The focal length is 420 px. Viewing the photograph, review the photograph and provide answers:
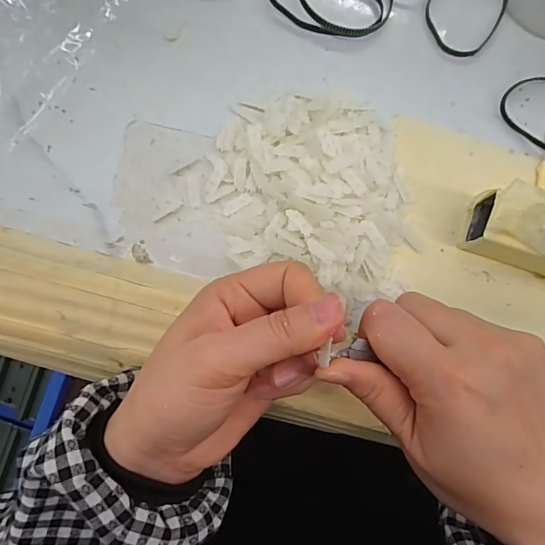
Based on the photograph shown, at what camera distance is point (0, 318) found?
252 millimetres

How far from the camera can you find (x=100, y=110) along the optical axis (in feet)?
0.90

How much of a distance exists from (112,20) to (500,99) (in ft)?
0.81

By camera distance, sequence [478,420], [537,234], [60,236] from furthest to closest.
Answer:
[60,236] → [537,234] → [478,420]

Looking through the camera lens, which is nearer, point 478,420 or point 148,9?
point 478,420

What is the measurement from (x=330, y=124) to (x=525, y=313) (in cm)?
17.0

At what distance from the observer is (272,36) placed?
11.01 inches

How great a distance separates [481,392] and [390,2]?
0.812ft

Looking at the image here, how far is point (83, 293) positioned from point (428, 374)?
0.20 m

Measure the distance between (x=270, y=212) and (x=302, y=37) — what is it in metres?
0.11

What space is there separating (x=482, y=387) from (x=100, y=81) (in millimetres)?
274

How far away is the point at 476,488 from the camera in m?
0.16

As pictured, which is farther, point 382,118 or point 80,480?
point 382,118

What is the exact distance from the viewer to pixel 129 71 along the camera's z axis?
0.28 metres

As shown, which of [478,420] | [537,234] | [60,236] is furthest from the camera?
[60,236]

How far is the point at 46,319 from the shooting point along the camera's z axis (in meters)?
0.25

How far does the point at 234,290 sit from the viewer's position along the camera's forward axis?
198mm

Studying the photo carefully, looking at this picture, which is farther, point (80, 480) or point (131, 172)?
point (131, 172)

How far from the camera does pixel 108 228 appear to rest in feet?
0.87

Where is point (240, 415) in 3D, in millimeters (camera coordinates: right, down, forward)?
(-16, 72, 203)

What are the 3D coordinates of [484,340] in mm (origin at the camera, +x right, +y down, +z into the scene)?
(87, 28, 166)

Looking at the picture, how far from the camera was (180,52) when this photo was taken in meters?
0.28

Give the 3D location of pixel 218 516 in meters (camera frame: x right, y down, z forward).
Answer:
(-0.027, 0.124, 0.201)
